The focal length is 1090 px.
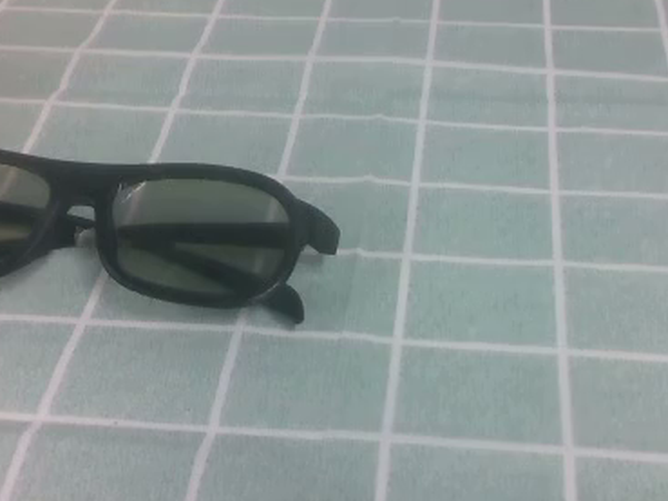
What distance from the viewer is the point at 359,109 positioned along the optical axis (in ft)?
1.57

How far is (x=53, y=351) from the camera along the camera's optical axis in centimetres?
36.5

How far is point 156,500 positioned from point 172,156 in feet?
0.60

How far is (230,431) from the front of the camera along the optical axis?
1.088 feet

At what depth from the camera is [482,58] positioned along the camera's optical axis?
1.677ft

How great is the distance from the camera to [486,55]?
51.4 cm

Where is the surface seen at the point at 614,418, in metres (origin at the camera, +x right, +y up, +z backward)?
(0.085, -0.051, -0.328)

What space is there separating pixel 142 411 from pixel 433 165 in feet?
0.54

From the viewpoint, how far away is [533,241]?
0.40 m

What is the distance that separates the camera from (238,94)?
0.49 m

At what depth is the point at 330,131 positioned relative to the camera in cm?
46.7

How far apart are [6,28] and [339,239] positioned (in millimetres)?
247

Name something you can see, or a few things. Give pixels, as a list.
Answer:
- glasses (95, 219)

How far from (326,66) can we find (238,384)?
21.1cm

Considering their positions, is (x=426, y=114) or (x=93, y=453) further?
(x=426, y=114)

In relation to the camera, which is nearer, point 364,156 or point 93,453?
point 93,453

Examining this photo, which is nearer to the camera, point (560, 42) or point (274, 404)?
point (274, 404)

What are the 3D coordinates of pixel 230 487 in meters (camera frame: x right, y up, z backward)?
(-0.030, -0.068, -0.314)
